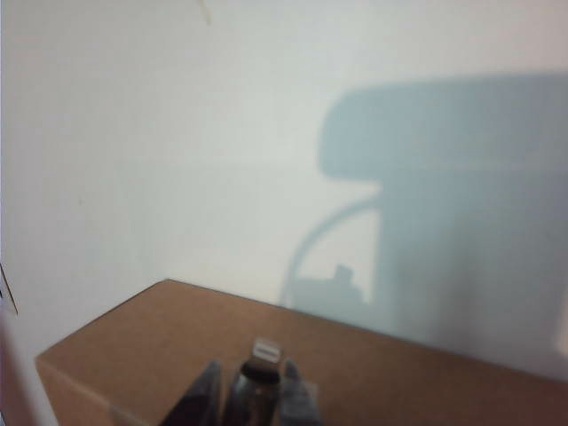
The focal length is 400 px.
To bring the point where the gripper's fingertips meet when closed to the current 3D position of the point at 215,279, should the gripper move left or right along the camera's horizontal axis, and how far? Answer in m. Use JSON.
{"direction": "left", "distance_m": 0.025}

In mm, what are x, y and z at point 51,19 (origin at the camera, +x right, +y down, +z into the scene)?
(-111, -90, 187)

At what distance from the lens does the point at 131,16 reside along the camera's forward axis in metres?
0.158

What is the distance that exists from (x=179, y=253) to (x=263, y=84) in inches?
3.69

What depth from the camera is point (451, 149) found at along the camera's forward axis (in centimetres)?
11.0

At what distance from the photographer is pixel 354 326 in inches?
5.82

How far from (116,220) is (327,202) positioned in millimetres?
128

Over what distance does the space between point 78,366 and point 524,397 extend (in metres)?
0.142

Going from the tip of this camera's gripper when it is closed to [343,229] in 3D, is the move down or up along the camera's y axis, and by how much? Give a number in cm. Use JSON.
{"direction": "up", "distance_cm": 3.3}

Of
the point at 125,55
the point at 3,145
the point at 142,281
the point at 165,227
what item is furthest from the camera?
the point at 3,145

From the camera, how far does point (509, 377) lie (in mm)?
116

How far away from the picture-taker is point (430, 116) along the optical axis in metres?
0.110

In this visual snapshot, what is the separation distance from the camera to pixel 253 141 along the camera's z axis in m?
0.145

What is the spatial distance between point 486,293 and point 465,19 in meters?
0.074

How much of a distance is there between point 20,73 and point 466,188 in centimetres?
23.0

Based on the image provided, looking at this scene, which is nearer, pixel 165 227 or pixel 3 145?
pixel 165 227

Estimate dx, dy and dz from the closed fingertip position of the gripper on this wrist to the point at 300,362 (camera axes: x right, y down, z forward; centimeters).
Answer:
(1.2, 1.0, 3.6)

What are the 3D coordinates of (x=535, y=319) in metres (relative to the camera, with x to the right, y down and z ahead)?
(0.068, 0.029, 0.112)

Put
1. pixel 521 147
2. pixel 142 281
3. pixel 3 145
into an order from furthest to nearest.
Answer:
pixel 3 145
pixel 142 281
pixel 521 147

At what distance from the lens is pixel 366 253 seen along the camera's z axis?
0.442 ft

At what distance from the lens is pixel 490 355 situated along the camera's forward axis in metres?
0.123

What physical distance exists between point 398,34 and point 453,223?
2.13 inches

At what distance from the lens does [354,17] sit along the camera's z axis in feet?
0.368

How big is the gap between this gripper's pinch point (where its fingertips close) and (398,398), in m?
0.044

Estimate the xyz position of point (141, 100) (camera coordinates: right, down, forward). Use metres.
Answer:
(-0.063, -0.048, 0.171)

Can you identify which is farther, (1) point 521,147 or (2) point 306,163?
(2) point 306,163

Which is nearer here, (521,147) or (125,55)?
(521,147)
